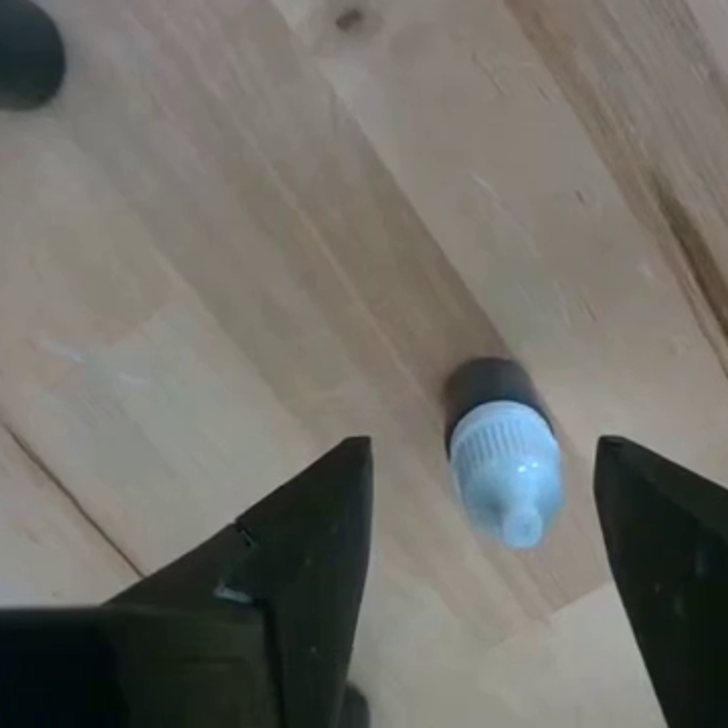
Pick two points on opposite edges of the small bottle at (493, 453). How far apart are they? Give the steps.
True size ≈ 1.7 cm
Edges: (450, 456), (559, 449)
Apparent size = √((559 − 450)² + (456 − 449)²) = 109 px
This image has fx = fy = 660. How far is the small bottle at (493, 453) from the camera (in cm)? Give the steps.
Depth = focal length × true size ÷ apparent size = 660 × 1.7 ÷ 109 = 10.3 cm
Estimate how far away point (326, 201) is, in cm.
12.2
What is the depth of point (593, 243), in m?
0.125
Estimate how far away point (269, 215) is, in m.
0.123
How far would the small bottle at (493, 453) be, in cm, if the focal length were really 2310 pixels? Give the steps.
Depth = focal length × true size ÷ apparent size = 2310 × 1.7 ÷ 109 = 36.0 cm
